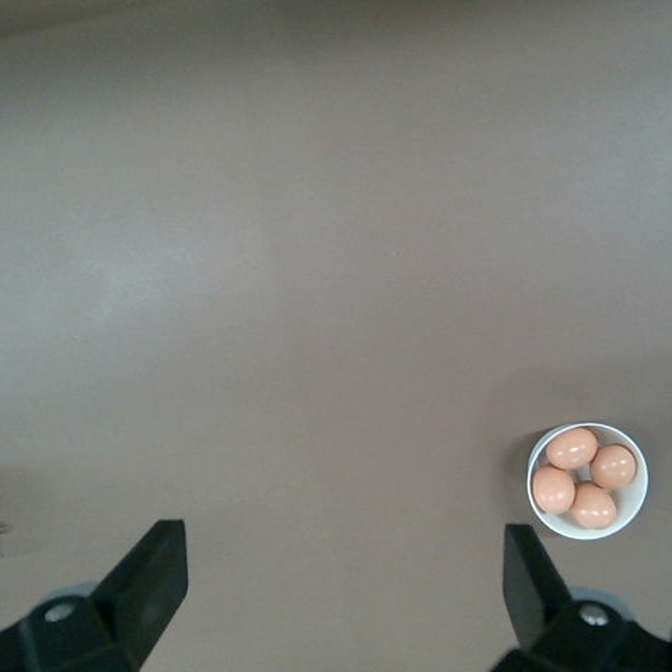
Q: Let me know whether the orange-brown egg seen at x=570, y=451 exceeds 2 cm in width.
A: Yes
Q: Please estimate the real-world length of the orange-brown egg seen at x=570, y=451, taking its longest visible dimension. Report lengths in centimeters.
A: 5.1 cm
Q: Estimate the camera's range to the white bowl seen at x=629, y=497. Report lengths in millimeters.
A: 544 mm
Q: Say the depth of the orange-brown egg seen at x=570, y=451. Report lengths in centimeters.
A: 53.0 cm
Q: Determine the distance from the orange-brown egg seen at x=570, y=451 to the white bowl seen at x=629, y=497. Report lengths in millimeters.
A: 83 mm
